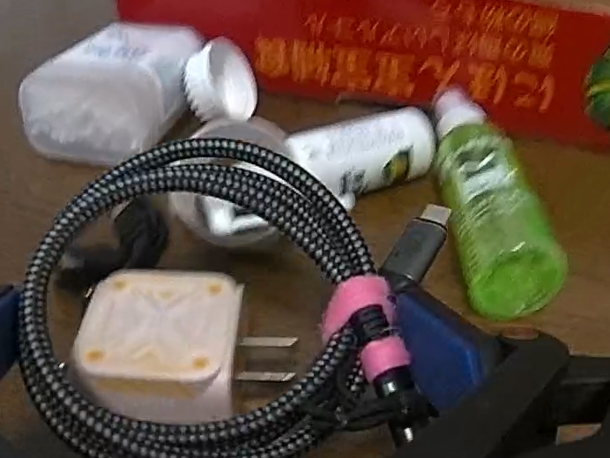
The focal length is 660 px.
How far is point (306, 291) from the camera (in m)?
0.22
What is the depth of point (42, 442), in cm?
16.5
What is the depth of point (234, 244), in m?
0.24
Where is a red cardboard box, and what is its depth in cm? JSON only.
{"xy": [583, 34], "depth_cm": 25.7}
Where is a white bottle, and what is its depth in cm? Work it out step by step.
Pixel: (382, 150)
Opposite edges: (356, 120), (373, 191)
Span in the image = √((373 - 356)² + (191 - 120)²) = 73 px
Real span ≈ 3.0 cm
Depth = focal length · real span / span in the image = 660 · 3.0 / 73 = 27.1 cm
